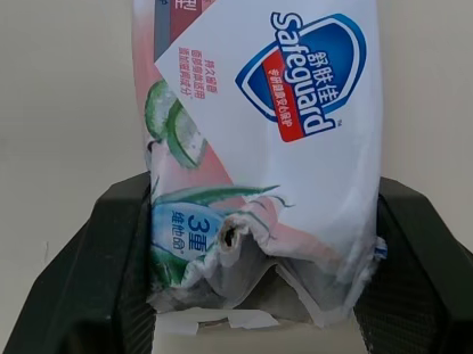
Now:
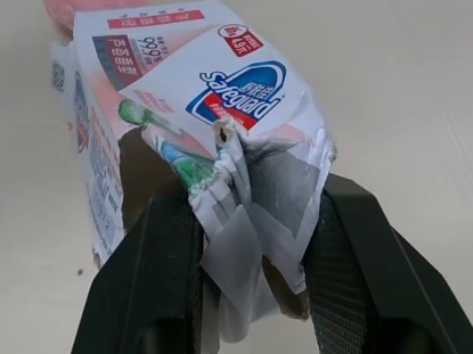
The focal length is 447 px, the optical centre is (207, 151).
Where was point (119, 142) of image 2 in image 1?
moved
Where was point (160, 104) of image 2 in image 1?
moved
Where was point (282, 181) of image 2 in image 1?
moved
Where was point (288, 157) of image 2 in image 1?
moved
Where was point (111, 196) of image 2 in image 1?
moved
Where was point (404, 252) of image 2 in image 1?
on the gripper
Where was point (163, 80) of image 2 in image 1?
moved
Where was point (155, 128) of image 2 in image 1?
moved
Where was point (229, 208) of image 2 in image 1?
moved
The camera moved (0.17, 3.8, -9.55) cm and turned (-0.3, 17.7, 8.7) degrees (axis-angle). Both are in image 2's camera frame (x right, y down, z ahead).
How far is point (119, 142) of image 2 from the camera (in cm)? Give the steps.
Match in image 1: it moved, so can't triangulate
Depth by eye ≈ 9.2 cm
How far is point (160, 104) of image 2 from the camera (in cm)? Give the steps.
Match in image 1: it moved, so can't triangulate
Depth by eye ≈ 9.9 cm
